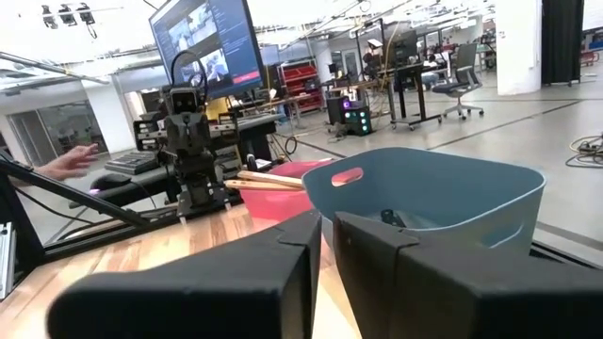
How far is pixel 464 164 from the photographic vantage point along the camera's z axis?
396 millimetres

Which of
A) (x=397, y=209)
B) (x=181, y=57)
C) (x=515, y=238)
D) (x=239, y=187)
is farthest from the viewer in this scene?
(x=181, y=57)

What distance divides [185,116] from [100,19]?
17.850 feet

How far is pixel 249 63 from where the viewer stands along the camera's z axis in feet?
3.308

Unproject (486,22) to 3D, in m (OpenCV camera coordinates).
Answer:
(3.225, -2.602, 5.271)

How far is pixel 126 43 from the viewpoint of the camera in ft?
15.768

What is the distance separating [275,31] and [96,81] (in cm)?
298.3

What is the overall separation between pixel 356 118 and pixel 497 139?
2204mm

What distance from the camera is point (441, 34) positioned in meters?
5.054

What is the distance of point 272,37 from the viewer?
5290 mm

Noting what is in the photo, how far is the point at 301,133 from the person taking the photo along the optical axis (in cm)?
574.6

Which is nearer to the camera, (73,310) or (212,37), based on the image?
(73,310)

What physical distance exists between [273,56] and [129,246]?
5172mm

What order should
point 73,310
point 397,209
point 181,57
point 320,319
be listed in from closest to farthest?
1. point 73,310
2. point 320,319
3. point 397,209
4. point 181,57

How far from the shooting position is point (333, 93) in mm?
5445

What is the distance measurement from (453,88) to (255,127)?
4.369 metres

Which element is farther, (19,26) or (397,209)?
(19,26)

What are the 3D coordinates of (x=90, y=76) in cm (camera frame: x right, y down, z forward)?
(-327.6, -146.4, 468.5)

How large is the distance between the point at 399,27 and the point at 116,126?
4697mm

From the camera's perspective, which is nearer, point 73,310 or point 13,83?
point 73,310

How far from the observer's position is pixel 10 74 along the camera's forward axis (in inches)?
175.40

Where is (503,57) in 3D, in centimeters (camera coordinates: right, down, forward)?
(333.5, -187.2, 499.5)

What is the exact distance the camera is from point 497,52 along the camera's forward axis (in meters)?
5.021
